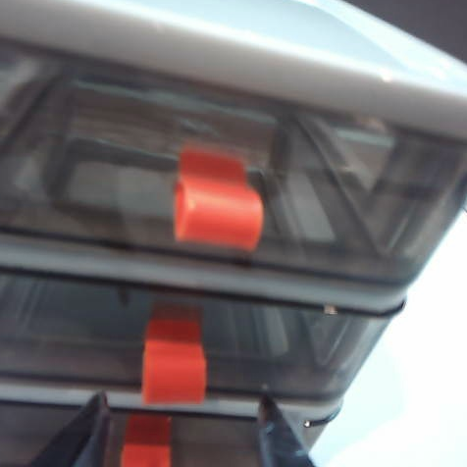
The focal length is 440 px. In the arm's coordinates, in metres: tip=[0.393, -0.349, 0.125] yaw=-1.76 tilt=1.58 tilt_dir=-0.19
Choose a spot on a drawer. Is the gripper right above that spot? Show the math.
Drawer: pixel (54, 325)
Spot straight below the gripper: below the image
Gap right in the image ≈ -0.036 m
Gap up in the image ≈ 0.031 m
Image right, in the arm's axes = (cos(yaw), sin(yaw)) = (cos(-1.76), sin(-1.76)) = (-0.188, -0.982)
Image up, in the arm's axes = (-sin(yaw), cos(yaw)) = (0.982, -0.188)
Move = gap right × image right + gap up × image up = -0.036 × (-0.188, -0.982) + 0.031 × (0.982, -0.188) = (0.037, 0.030) m
New position = tip + move = (0.393, -0.349) + (0.037, 0.030) = (0.430, -0.319) m
Distance to move = √(0.037² + 0.030²) = 0.048 m
Lined up (within 0.02 m)? 0.048 ≥ 0.02, so no
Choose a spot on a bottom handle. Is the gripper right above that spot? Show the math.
Bottom handle: pixel (146, 446)
Spot straight below the gripper: below the image
Gap right in the image ≈ -0.004 m
Gap up in the image ≈ 0.031 m
Image right, in the arm's axes = (cos(yaw), sin(yaw)) = (cos(-1.76), sin(-1.76)) = (-0.188, -0.982)
Image up, in the arm's axes = (-sin(yaw), cos(yaw)) = (0.982, -0.188)
Move = gap right × image right + gap up × image up = -0.004 × (-0.188, -0.982) + 0.031 × (0.982, -0.188) = (0.031, -0.002) m
New position = tip + move = (0.393, -0.349) + (0.031, -0.002) = (0.424, -0.351) m
Distance to move = √(0.031² + (-0.002)²) = 0.031 m
Lined up (within 0.02 m)? 0.031 ≥ 0.02, so no
